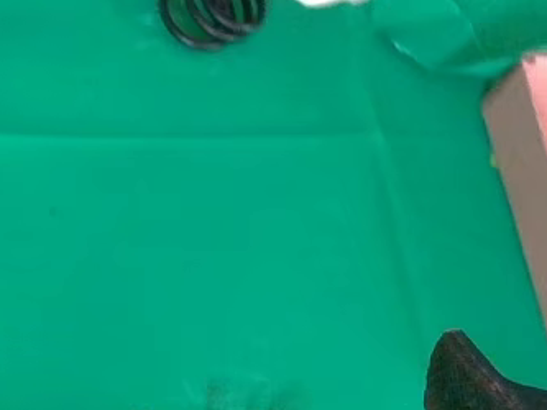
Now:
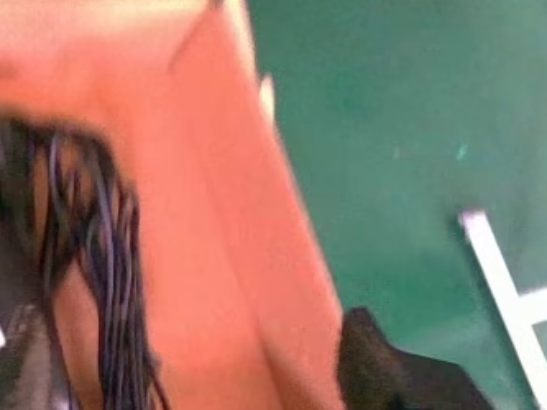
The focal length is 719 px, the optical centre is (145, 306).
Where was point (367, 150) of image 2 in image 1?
out of view
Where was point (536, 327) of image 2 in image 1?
out of view
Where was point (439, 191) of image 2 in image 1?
out of view
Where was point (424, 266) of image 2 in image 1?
out of view
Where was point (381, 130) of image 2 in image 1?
out of view
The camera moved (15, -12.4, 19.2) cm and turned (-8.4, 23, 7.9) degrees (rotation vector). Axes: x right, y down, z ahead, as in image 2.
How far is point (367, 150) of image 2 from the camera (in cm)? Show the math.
In image 1: out of view, so can't triangulate
Estimated depth ≈ 46.0 cm
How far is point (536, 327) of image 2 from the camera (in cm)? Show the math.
In image 1: out of view, so can't triangulate
Estimated depth ≈ 45.9 cm
